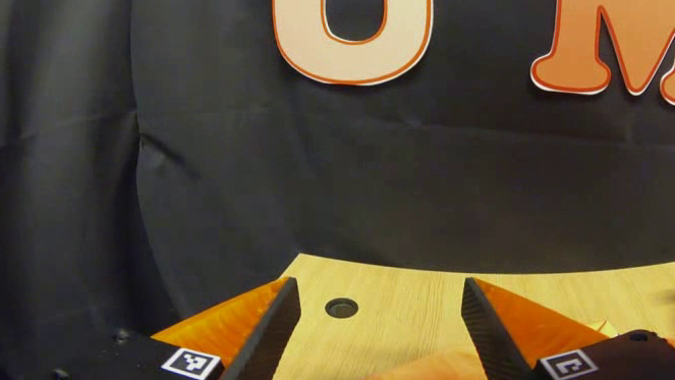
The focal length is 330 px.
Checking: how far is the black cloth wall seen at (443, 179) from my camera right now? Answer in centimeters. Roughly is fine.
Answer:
49
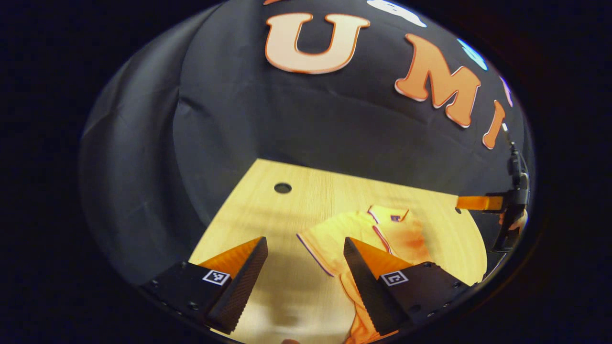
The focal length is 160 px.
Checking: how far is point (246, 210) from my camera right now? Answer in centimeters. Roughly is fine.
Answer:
35
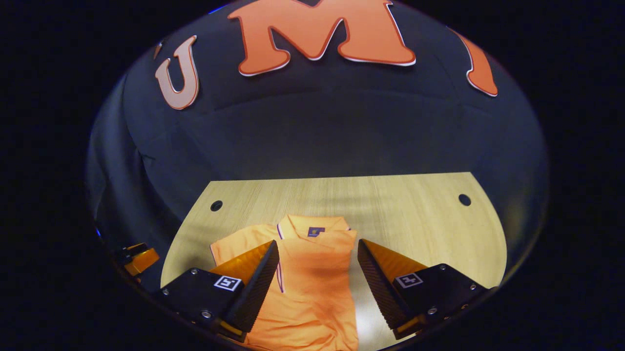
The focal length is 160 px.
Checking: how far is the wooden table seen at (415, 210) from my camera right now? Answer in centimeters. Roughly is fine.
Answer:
34
